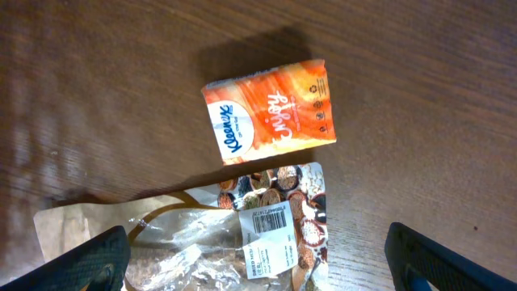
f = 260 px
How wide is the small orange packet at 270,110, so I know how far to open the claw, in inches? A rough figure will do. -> Maybe 3 in.
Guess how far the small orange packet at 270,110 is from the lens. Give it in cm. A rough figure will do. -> 16 cm or so.
